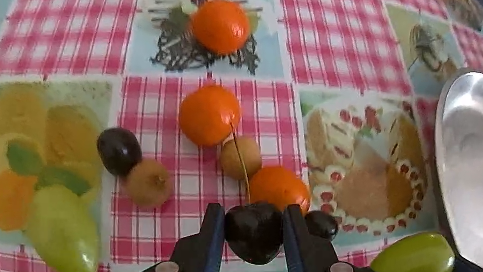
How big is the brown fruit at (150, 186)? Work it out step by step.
Actual size ≈ 2.5 cm
Endpoints: (133, 167), (165, 202)
Size in the image = √((165 - 133)² + (202 - 167)²) = 47 px
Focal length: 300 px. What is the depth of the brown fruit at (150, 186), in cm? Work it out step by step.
Depth = focal length · actual size / size in the image = 300 · 2.5 / 47 = 16.0 cm
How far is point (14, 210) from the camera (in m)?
0.143
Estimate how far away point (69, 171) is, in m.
0.162
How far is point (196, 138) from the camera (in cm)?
16.9
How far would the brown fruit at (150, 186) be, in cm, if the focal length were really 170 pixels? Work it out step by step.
Depth = focal length · actual size / size in the image = 170 · 2.5 / 47 = 9.0 cm
